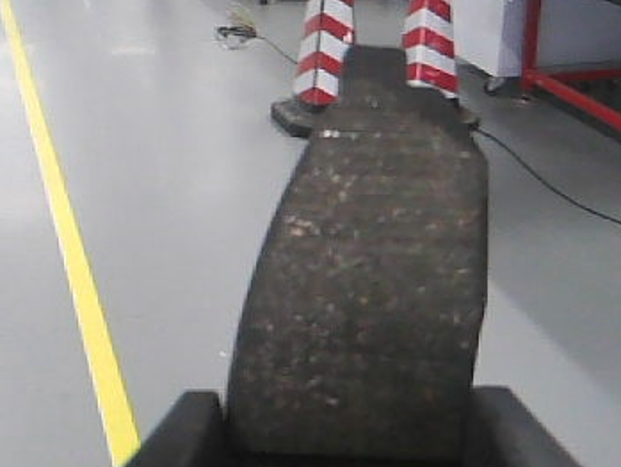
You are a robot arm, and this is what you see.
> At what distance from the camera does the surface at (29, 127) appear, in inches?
120 inches
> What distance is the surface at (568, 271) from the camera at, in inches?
90 inches
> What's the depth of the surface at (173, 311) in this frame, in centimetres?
203 centimetres
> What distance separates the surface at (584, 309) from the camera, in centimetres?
212 centimetres
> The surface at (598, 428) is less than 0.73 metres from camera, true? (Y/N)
N
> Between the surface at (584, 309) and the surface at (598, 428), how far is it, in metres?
0.46 metres
